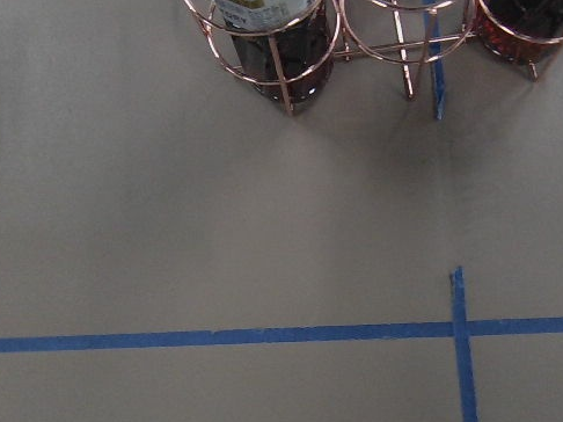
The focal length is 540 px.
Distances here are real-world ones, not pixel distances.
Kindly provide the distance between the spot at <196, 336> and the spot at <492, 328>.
Approx. 19.9 cm
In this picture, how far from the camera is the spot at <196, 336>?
Approx. 37.3 cm
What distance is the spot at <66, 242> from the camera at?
Approx. 40.3 cm
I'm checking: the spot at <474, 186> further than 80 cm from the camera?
No
